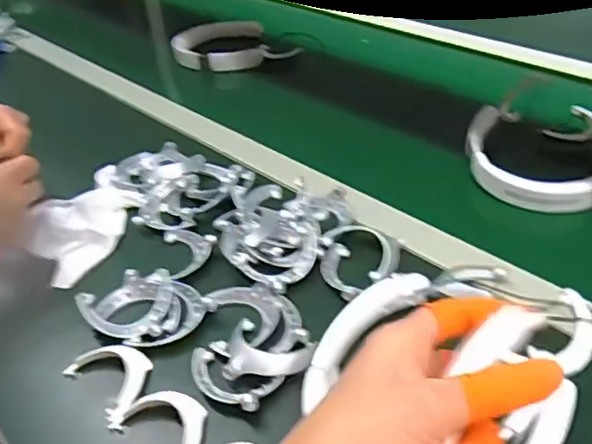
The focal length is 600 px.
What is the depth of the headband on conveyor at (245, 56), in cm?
95.2
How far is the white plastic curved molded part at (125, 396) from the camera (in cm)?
45.3
